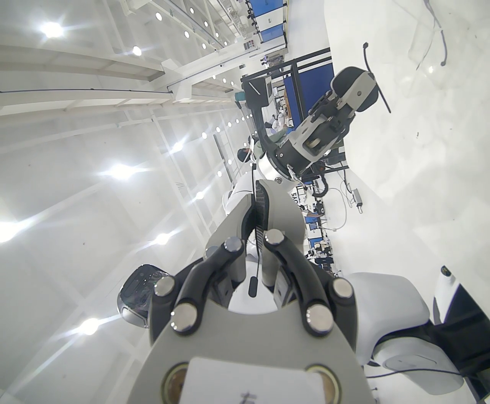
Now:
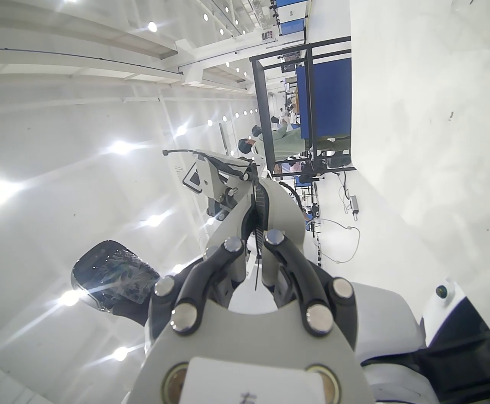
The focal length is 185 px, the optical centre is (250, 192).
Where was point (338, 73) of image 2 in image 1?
[323, 78]
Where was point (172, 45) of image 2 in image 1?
[158, 66]
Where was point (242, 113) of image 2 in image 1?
[235, 121]
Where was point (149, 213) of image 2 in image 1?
[156, 232]
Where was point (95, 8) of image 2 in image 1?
[81, 41]
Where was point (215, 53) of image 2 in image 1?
[201, 69]
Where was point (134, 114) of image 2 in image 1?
[131, 137]
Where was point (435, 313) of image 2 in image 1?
[444, 289]
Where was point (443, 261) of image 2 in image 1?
[430, 246]
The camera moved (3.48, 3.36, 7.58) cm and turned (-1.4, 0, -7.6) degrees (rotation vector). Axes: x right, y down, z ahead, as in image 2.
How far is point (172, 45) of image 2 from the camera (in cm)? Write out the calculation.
Match in image 1: (158, 66)
Lens distortion: too large to triangulate
Estimated depth ~ 406.7 cm
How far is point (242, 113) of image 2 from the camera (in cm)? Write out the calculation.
Match in image 1: (235, 121)
Lens distortion: small
With the camera's turn undone = (235, 121) rotated by (1.4, 0, 7.6) degrees = (245, 114)
Shift in x = 245 - 242 = 3 px, too small to triangulate
Estimated depth ~ 717.1 cm
